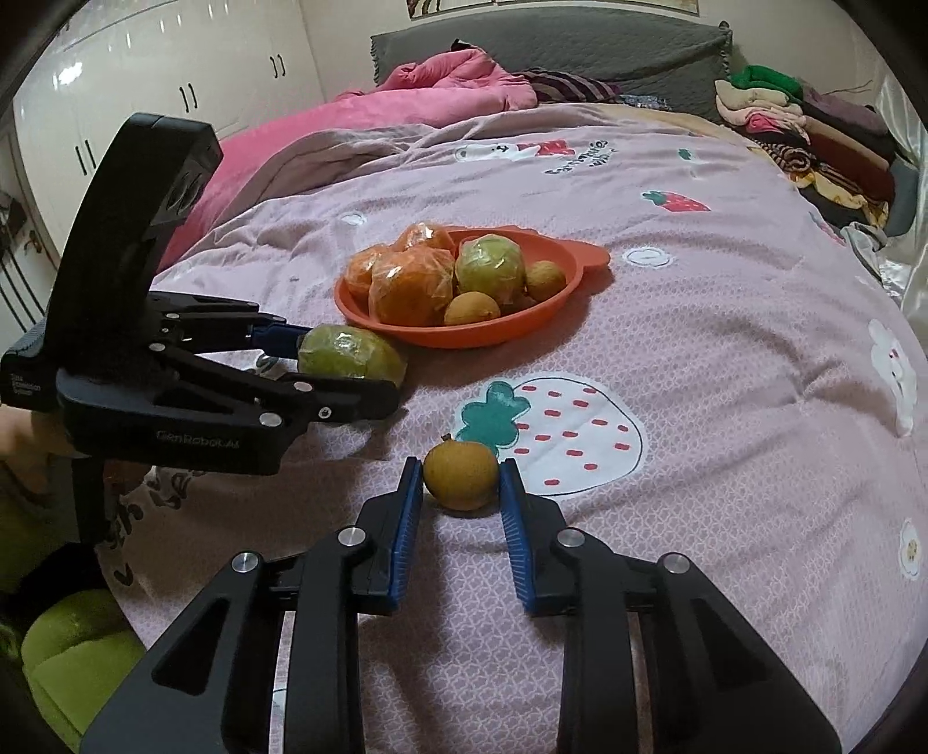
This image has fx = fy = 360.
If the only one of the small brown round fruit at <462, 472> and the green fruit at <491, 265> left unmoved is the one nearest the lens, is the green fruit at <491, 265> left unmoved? No.
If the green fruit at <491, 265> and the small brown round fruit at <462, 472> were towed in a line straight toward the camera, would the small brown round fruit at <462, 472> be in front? Yes.
